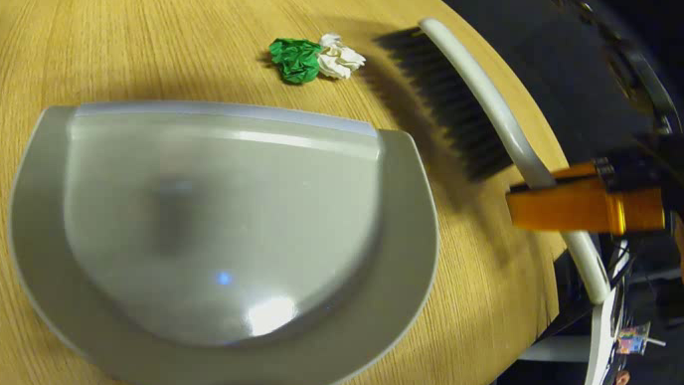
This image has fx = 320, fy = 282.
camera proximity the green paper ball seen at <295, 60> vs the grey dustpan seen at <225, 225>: The grey dustpan
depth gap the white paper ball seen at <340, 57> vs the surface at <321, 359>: 103 mm
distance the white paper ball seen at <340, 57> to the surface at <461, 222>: 177 mm
